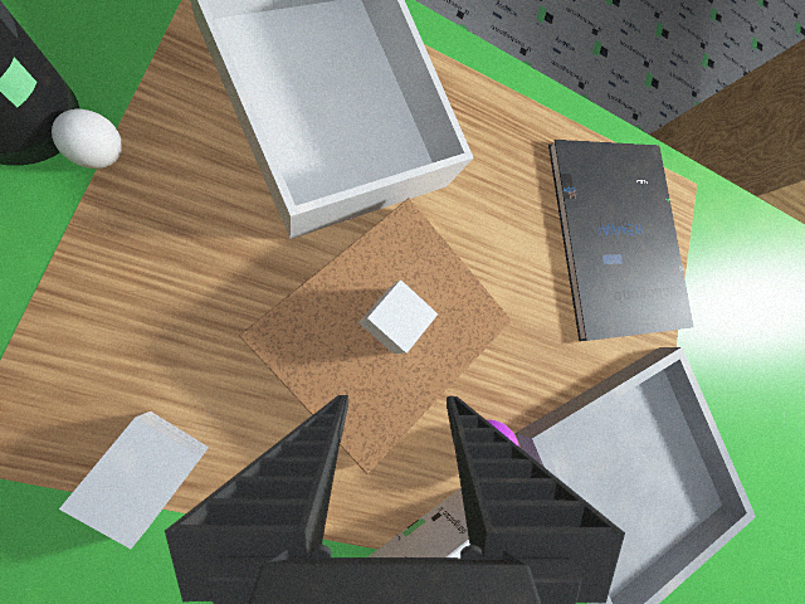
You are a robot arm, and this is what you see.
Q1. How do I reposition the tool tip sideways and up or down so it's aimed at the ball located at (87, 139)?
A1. left: 175 millimetres; up: 107 millimetres

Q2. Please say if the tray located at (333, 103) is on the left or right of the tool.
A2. left

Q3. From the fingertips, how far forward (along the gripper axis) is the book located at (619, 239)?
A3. 204 millimetres

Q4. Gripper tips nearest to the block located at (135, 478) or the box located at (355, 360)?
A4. the box

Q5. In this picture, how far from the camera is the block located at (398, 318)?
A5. 232 millimetres

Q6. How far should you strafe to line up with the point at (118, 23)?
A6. left: 188 millimetres

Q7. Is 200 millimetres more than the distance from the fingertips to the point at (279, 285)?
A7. yes

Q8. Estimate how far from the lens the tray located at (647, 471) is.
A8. 332 millimetres

